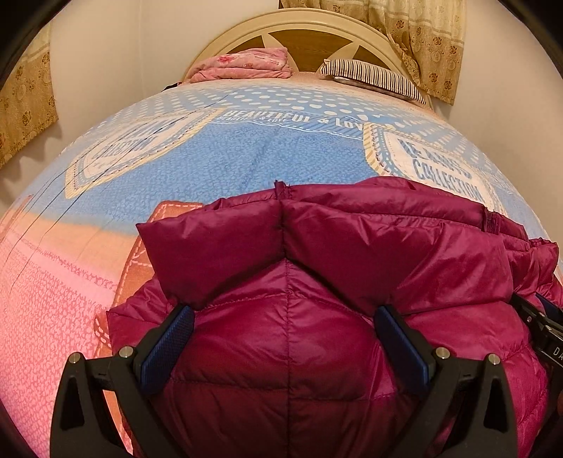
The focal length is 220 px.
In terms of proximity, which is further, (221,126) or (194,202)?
(221,126)

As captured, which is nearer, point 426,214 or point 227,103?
point 426,214

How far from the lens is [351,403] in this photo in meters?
0.072

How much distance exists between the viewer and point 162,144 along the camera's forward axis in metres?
0.268

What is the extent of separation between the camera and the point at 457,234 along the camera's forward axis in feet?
0.312

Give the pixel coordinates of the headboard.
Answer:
[299, 24]

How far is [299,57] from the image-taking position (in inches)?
42.22

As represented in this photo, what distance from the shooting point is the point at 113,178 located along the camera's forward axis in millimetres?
214

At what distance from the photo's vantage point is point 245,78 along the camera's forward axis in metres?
0.856

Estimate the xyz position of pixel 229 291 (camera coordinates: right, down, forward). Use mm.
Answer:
(-27, 25, 104)

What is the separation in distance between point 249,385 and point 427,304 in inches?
3.97

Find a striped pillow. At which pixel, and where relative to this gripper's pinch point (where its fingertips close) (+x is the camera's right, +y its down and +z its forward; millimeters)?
(373, 75), offset (501, -973, 742)

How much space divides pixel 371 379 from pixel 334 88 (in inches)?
38.56

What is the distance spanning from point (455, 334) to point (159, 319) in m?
0.168

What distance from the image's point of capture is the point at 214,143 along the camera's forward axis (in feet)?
0.860

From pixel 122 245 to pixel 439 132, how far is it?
2.702 ft

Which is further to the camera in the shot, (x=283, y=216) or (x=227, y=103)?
(x=227, y=103)

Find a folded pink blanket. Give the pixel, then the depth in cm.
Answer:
(242, 65), 82.9 cm

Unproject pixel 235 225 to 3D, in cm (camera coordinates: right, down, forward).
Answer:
(-2.2, -0.8, 9.4)

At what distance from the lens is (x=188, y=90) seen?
66.5 cm
